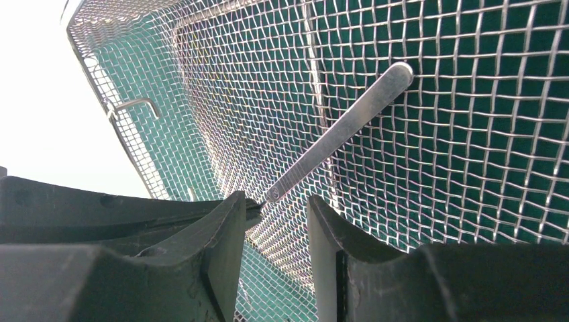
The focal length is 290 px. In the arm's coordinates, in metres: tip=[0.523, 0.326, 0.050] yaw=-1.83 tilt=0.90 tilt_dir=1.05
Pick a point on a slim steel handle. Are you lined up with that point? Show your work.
Slim steel handle: pixel (390, 85)
Going straight down, the gripper lands at: (311, 178)
Error right in the image ≈ 0.034 m
Error up in the image ≈ 0.067 m
Image right, in the arm's axes = (cos(yaw), sin(yaw)) = (cos(-1.83), sin(-1.83)) = (-0.256, -0.967)
Image up, in the arm's axes = (-sin(yaw), cos(yaw)) = (0.967, -0.256)
Move = error right × image right + error up × image up = 0.034 × (-0.256, -0.967) + 0.067 × (0.967, -0.256) = (0.056, -0.050) m
New position = tip + move = (0.523, 0.326) + (0.056, -0.050) = (0.579, 0.276) m
Length of the move = √(0.056² + (-0.050)²) = 0.075 m
Lined up (within 0.02 m)? 0.075 ≥ 0.02, so no
